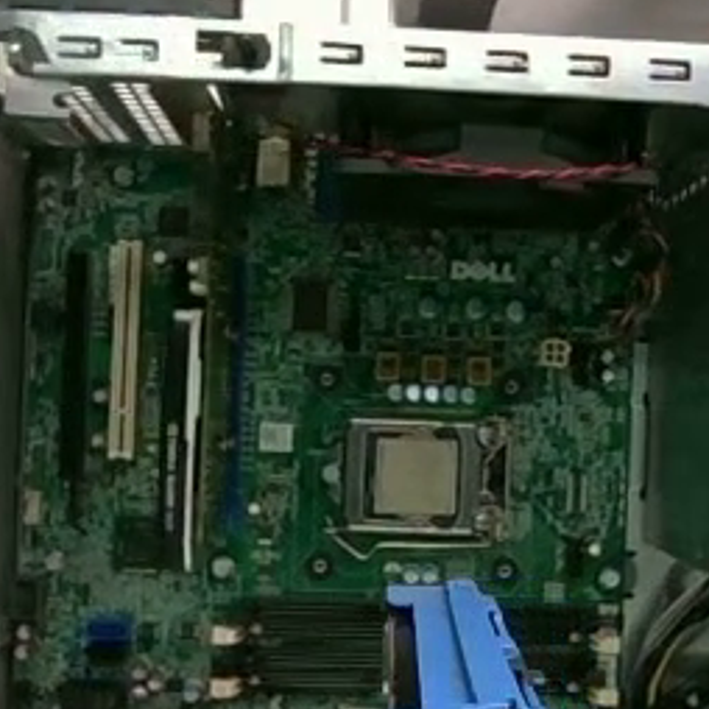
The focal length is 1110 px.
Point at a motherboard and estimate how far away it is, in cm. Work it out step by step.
Position in the image: (308, 400)
Edge pixels: (25, 442), (630, 470)
Size in pixels = √((630 - 25)² + (470 - 442)²) = 606 px
Physical size ≈ 24.3 cm
Distance = focal length × physical size / size in pixels = 1110 × 24.3 / 606 = 44.5 cm
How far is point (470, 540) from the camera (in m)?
0.44
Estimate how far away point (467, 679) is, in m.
0.16
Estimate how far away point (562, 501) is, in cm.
45.0
